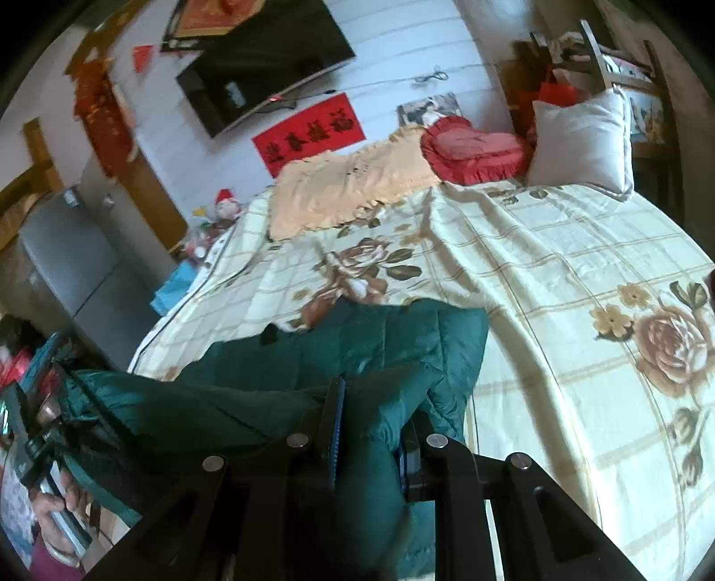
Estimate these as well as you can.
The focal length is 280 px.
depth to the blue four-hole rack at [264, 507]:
not in frame
the spot at pixel [515, 141] camera distance:
26.1 inches
the spot at pixel [318, 206] depth estimate:
36.3 inches
estimated depth of the coat at [357, 352]:
10.8 inches
depth of the bed at [558, 277]:
12.0 inches
